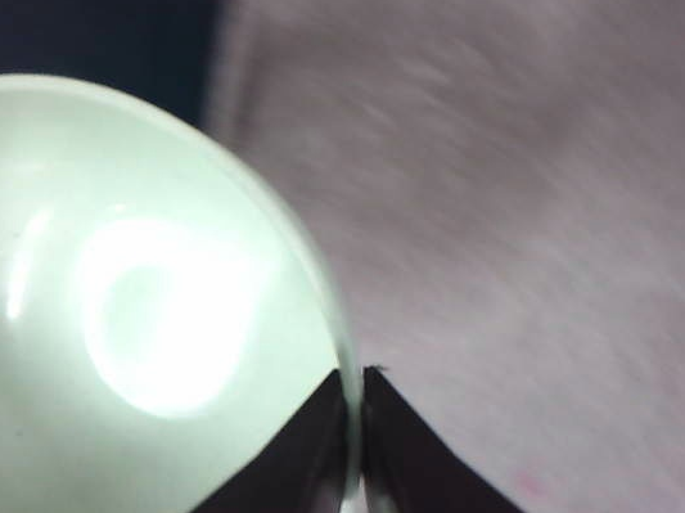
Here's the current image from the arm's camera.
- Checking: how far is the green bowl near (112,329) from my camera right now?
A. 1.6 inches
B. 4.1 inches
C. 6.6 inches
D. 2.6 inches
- C
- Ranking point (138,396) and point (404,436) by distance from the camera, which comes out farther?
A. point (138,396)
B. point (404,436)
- A
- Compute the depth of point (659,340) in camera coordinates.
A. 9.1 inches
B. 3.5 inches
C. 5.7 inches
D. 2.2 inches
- A
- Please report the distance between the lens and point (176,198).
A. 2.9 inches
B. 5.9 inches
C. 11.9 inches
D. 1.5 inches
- B
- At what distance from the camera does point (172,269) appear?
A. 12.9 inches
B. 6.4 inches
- B
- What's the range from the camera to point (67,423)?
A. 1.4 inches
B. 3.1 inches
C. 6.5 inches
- C
